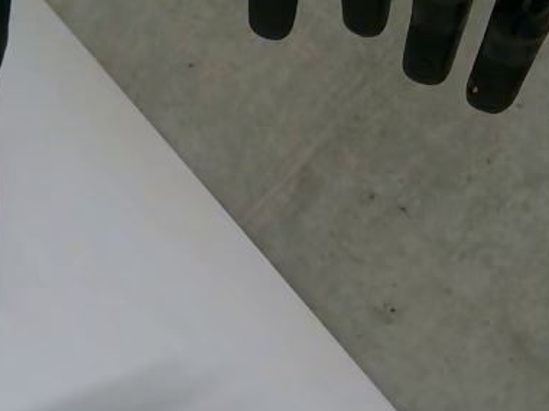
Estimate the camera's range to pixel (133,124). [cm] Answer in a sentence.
Along the camera's viewing axis, pixel (133,124) is 77.3 cm out.
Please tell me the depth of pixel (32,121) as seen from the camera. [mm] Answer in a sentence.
Pixel (32,121) is at a depth of 603 mm.
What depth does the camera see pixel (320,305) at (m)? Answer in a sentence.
Pixel (320,305) lies at roughly 0.707 m from the camera.
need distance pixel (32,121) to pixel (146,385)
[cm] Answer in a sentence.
A string stretched from pixel (32,121) to pixel (146,385) would measure 34.4 cm.
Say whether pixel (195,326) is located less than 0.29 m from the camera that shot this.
no
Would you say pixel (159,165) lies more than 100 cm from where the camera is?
no
